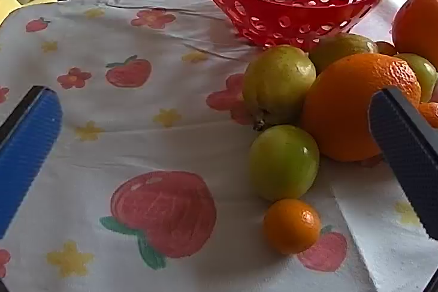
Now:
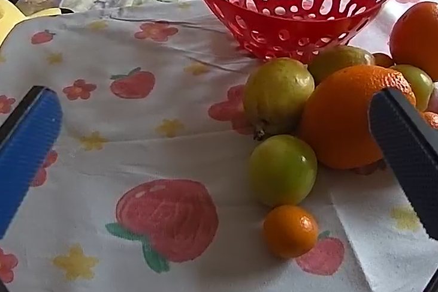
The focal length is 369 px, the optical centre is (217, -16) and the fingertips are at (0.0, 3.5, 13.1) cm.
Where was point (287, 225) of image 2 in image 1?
[288, 221]
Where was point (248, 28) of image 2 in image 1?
[247, 15]
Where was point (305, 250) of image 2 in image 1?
[307, 246]
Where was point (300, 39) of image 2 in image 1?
[301, 27]
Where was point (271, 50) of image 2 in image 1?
[271, 38]
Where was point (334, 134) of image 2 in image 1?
[337, 124]
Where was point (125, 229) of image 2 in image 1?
[120, 224]
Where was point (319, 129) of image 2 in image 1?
[321, 120]
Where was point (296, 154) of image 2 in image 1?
[297, 146]
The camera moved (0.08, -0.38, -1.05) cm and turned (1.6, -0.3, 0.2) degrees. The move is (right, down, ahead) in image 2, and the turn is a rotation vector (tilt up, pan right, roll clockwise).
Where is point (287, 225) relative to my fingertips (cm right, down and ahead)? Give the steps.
Same point in image 1: (288, 221)
Lens distortion: too large to triangulate
Estimated depth ≈ 18.9 cm
Right of the camera ≈ 4.3 cm
Down from the camera ≈ 14.9 cm
Offset = (right, down, depth) − fingertips = (4.3, 14.9, 18.9) − (0.0, 3.5, 13.1) = (4.3, 11.4, 5.8) cm
If I closed now, would that point be between the fingertips? no
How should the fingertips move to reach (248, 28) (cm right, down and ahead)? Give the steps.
Same point in image 1: (247, 15)
Lens distortion: small
Without the rotation = (247, 15) rotated by (-1.6, 0.3, -0.2) degrees = (249, 25)
Parallax in y = 25 − 28 = -3 px, too small to triangulate
Estimated depth ≈ 34.2 cm
Right of the camera = (x − centre x) × depth / focal length = (248 − 217) × 34.2 / 369 = 2.9 cm
Down from the camera = (y − centre y) × depth / focal length = (28 − (-16)) × 34.2 / 369 = 4.1 cm
Offset = (right, down, depth) − fingertips = (2.9, 4.1, 34.2) − (0.0, 3.5, 13.1) = (2.9, 0.6, 21.1) cm
If I closed now, would that point be between the fingertips? no
